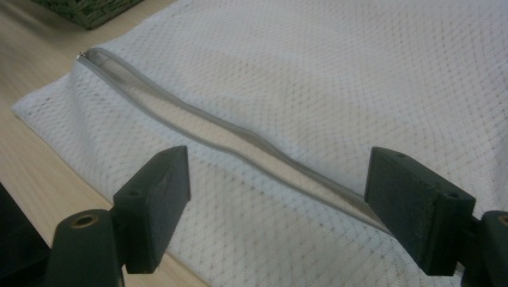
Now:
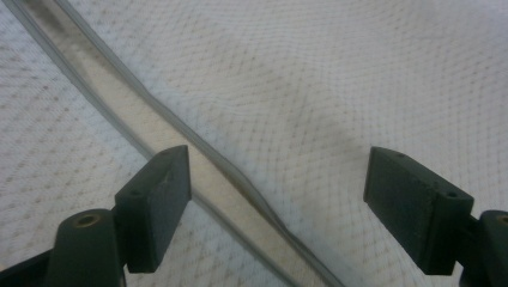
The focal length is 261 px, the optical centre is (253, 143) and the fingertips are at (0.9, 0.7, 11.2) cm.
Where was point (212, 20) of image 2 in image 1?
[214, 50]
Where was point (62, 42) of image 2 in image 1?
[125, 87]
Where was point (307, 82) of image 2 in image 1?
[293, 71]
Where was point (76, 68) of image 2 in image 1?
[136, 100]
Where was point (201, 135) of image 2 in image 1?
[221, 117]
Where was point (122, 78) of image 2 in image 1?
[164, 97]
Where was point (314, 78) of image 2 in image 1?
[298, 67]
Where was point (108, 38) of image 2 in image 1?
[152, 76]
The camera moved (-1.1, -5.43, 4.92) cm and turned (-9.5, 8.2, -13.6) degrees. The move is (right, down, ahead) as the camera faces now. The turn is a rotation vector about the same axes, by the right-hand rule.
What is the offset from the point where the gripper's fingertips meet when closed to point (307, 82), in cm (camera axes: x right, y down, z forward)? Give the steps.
Same point in image 1: (293, 71)
Lens distortion: small
Corrected for the turn = (293, 71) rotated by (9.5, -8.2, 13.6) degrees = (279, 32)
Disparity in y = 32 - 82 = -50 px
Pixels from centre = 32 - 143 = -111 px
Depth = (focal length * move down - pixels from centre * move ahead) / disparity = (261 * (-5.43) - (-111) * 4.92) / (-50) = (-1417.23 - (-546.12)) / (-50) = -871.11 / (-50) = 17.4 cm
Right of the camera = (x - centre x) * depth / focal length = (307 - 253) * 17.4 / 261 = 3.6 cm
Down from the camera = (y - centre y) * depth / focal length = (82 - 143) * 17.4 / 261 = -4.1 cm
Offset = (right, down, depth) - fingertips = (3.6, -4.1, 17.4) - (0.9, 0.7, 11.2) = (2.7, -4.8, 6.2) cm
If I closed now, would that point be between the fingertips? no
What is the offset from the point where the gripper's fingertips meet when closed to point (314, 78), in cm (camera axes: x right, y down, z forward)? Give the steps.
Same point in image 1: (298, 67)
Lens distortion: small
Corrected for the turn = (298, 67) rotated by (9.5, -8.2, 13.6) degrees = (285, 29)
Disparity in y = 29 - 78 = -49 px
Pixels from centre = 29 - 143 = -114 px
Depth = (focal length * move down - pixels from centre * move ahead) / disparity = (261 * (-5.43) - (-114) * 4.92) / (-49) = (-1417.23 - (-560.88)) / (-49) = -856.35 / (-49) = 17.5 cm
Right of the camera = (x - centre x) * depth / focal length = (314 - 253) * 17.5 / 261 = 4.1 cm
Down from the camera = (y - centre y) * depth / focal length = (78 - 143) * 17.5 / 261 = -4.4 cm
Offset = (right, down, depth) - fingertips = (4.1, -4.4, 17.5) - (0.9, 0.7, 11.2) = (3.2, -5.1, 6.3) cm
If I closed now, would that point be between the fingertips? no
